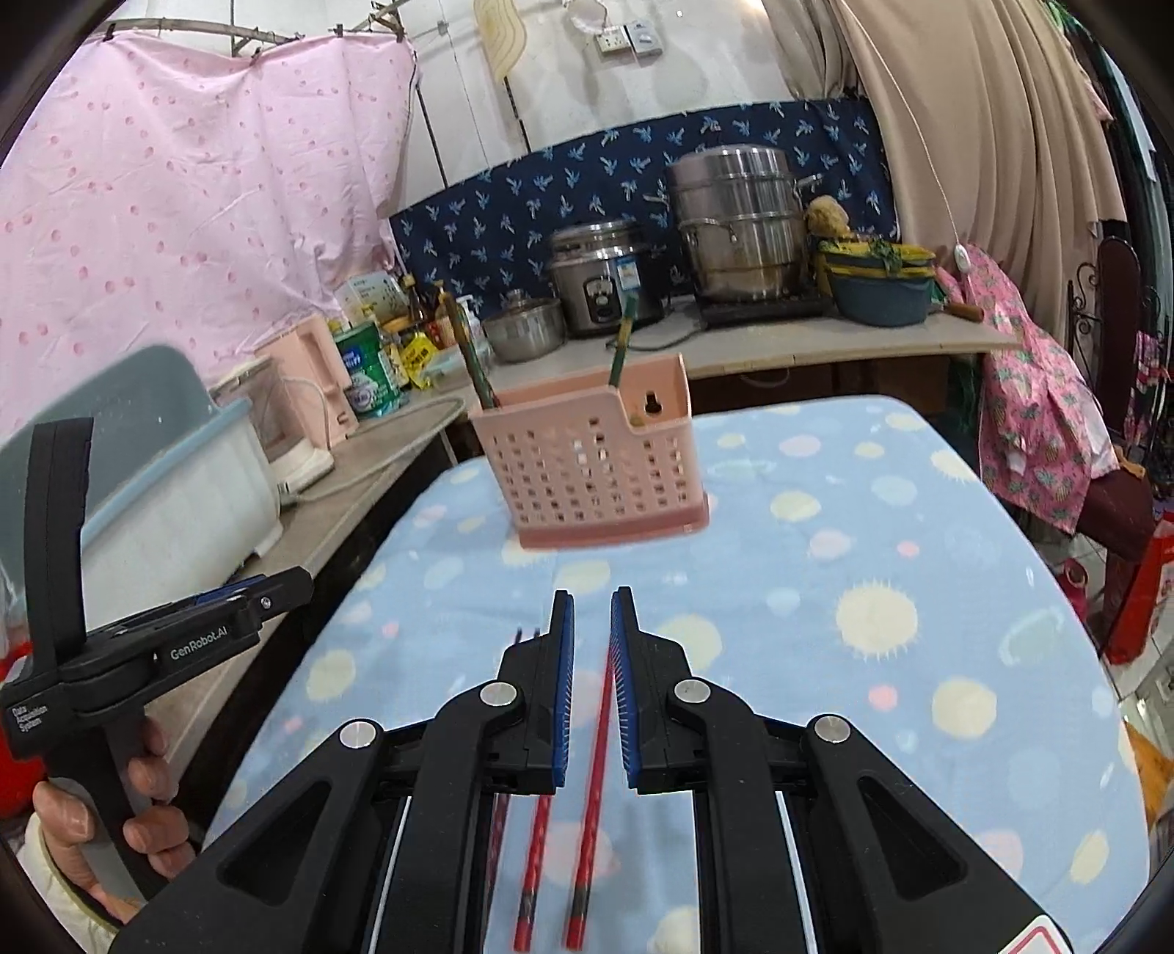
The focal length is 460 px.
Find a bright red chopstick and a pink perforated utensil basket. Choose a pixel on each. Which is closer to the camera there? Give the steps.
Bright red chopstick: pixel (585, 856), depth ≈ 18.8 cm
Pink perforated utensil basket: pixel (580, 475), depth ≈ 38.9 cm
Compare the depths: 18.8 < 38.9
Answer: bright red chopstick
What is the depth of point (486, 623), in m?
0.37
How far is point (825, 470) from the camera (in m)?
0.42
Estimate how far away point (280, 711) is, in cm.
32.1
